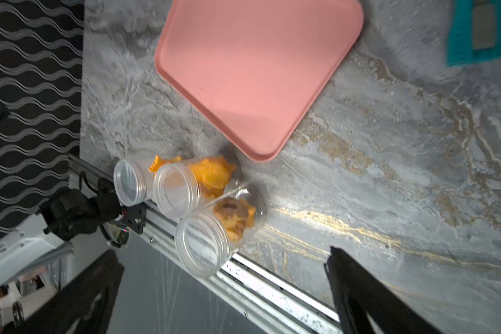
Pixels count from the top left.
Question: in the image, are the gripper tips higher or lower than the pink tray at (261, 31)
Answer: The gripper tips are lower in the image.

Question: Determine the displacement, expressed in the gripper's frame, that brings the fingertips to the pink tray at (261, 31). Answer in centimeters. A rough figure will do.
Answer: It's 5 centimeters right, 8 centimeters up and 28 centimeters forward in the gripper's frame.

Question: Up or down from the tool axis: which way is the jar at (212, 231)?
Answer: To aim directly at the jar at (212, 231), the end effector must shift, in its own frame, down.

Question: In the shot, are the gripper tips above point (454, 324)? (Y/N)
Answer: Y.

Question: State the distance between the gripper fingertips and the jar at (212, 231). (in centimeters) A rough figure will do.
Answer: It measures 14 centimeters.

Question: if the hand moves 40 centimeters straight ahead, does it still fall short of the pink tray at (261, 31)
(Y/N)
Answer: N

